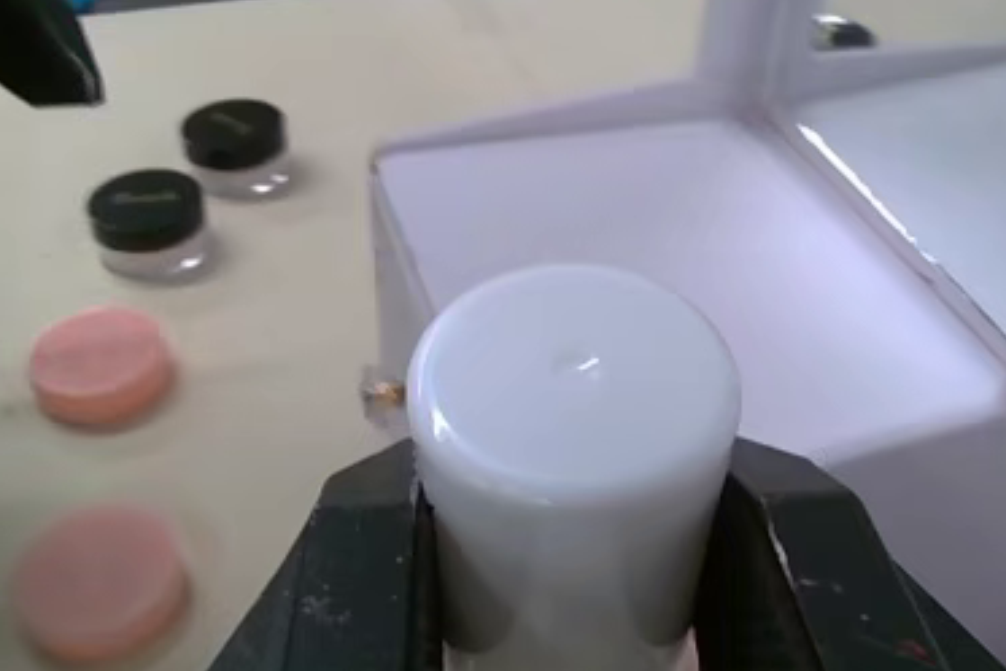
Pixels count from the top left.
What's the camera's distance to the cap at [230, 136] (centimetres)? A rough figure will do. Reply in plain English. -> The camera sees the cap at [230, 136] at a depth of 52cm.
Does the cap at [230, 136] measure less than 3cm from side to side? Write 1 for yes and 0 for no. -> 0
